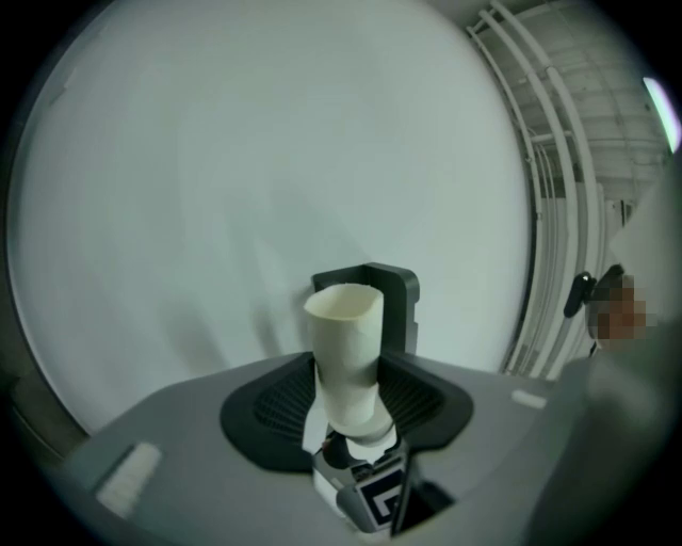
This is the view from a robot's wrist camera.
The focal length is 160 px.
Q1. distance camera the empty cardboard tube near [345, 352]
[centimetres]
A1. ~7.6 cm

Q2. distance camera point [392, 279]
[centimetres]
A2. ~17.3 cm

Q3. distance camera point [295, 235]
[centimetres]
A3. ~19.1 cm

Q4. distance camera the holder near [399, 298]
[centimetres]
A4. ~16.9 cm

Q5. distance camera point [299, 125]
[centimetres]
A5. ~16.5 cm

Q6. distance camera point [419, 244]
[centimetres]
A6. ~25.0 cm

